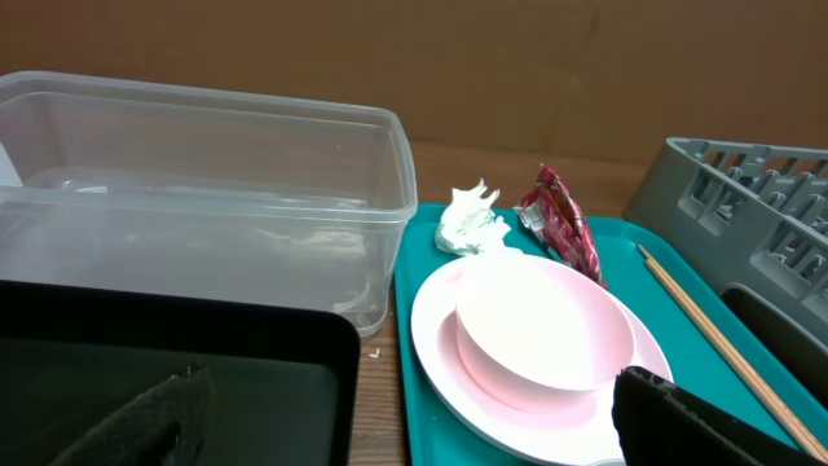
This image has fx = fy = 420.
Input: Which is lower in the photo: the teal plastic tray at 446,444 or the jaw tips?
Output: the teal plastic tray at 446,444
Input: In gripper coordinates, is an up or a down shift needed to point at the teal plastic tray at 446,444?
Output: down
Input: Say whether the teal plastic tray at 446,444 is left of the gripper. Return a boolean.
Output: false
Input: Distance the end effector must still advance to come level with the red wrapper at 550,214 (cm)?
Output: about 32.1 centimetres
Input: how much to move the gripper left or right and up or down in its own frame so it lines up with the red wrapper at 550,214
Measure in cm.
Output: right by 13.6 centimetres, then down by 9.7 centimetres
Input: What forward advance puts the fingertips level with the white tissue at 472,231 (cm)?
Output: about 28.6 centimetres
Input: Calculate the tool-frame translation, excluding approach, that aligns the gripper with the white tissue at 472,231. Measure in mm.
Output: right by 53 millimetres, then down by 99 millimetres
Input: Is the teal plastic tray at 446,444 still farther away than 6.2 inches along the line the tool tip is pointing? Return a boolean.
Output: false
